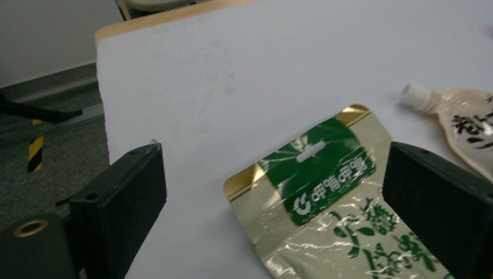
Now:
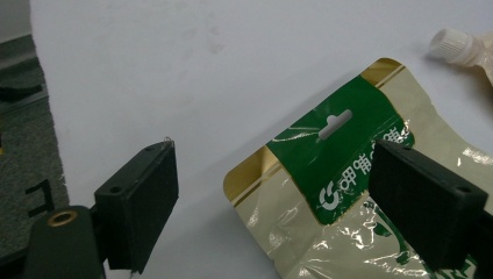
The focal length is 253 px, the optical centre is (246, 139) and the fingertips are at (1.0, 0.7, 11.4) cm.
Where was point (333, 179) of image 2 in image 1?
[306, 192]
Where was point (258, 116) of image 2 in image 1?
[258, 144]
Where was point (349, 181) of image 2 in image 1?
[319, 195]
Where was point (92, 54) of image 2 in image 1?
[138, 90]
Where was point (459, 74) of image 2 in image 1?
[425, 119]
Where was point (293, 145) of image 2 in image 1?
[277, 164]
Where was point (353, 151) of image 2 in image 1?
[325, 172]
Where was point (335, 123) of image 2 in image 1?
[311, 151]
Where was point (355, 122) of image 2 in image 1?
[326, 151]
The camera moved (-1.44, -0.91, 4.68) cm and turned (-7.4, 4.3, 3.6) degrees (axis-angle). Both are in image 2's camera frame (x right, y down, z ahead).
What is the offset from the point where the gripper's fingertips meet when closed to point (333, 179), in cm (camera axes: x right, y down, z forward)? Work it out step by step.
In image 1: (306, 192)
Lens distortion: small
Corrected for the turn = (306, 192) rotated by (7.4, -4.3, -3.6) degrees = (287, 155)
Shift in x = 287 - 333 = -46 px
Pixels from centre = 287 - 246 = 41 px
Depth = (focal length * move right - pixels from centre * move ahead) / shift = (253 * (-1.44) - 41 * 4.68) / (-46) = (-364.32 - 191.88) / (-46) = -556.2 / (-46) = 12.1 cm
Right of the camera = (x - centre x) * depth / focal length = (333 - 246) * 12.1 / 253 = 4.2 cm
Down from the camera = (y - centre y) * depth / focal length = (179 - 139) * 12.1 / 253 = 1.9 cm
Offset = (right, down, depth) - fingertips = (4.2, 1.9, 12.1) - (1.0, 0.7, 11.4) = (3.2, 1.2, 0.7) cm
Between the fingers? maybe
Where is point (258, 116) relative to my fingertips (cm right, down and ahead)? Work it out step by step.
In image 1: (258, 144)
Lens distortion: small
Corrected for the turn = (258, 144) rotated by (7.4, -4.3, -3.6) degrees = (238, 111)
Shift in x = 238 - 258 = -20 px
Pixels from centre = 238 - 246 = -8 px
Depth = (focal length * move right - pixels from centre * move ahead) / shift = (253 * (-1.44) - (-8) * 4.68) / (-20) = (-364.32 - (-37.44)) / (-20) = -326.88 / (-20) = 16.3 cm
Right of the camera = (x - centre x) * depth / focal length = (258 - 246) * 16.3 / 253 = 0.8 cm
Down from the camera = (y - centre y) * depth / focal length = (116 - 139) * 16.3 / 253 = -1.5 cm
Offset = (right, down, depth) - fingertips = (0.8, -1.5, 16.3) - (1.0, 0.7, 11.4) = (-0.2, -2.2, 4.9) cm
Between the fingers? no
